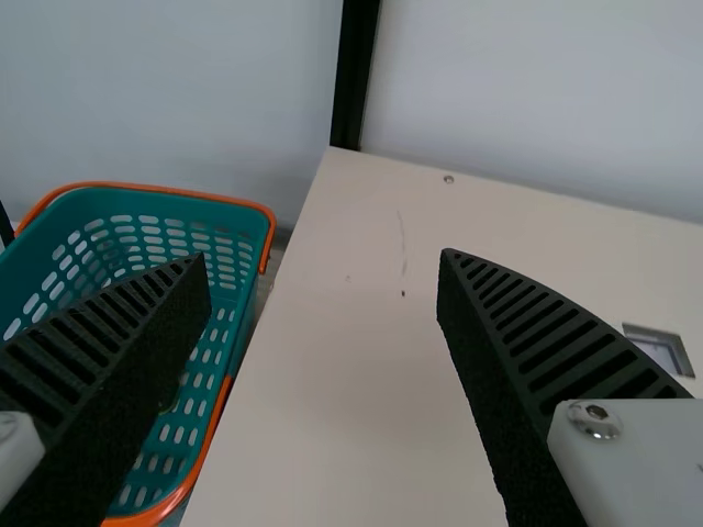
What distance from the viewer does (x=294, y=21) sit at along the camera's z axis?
518 millimetres

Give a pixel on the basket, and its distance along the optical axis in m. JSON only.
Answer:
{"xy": [220, 199], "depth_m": 0.561}

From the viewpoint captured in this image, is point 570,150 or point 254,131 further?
point 254,131

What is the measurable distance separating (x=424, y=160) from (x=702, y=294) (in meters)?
0.374

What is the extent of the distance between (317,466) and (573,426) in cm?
29.1

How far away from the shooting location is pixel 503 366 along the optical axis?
85mm

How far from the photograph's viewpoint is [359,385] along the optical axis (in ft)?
1.195

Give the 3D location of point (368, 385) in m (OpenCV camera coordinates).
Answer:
(0.014, 0.110, 0.365)

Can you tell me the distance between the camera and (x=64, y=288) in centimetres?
52.3

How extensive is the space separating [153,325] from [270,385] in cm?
27.2

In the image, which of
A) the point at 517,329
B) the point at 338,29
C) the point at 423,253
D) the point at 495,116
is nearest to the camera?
the point at 517,329

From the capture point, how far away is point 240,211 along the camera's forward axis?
0.551m

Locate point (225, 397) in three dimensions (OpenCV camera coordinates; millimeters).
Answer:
(-109, 122, 369)

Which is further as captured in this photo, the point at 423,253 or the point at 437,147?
the point at 437,147

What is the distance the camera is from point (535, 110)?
1.806 feet

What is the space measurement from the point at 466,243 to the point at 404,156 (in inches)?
7.68

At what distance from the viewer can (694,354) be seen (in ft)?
1.403

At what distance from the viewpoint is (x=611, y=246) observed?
51.8cm
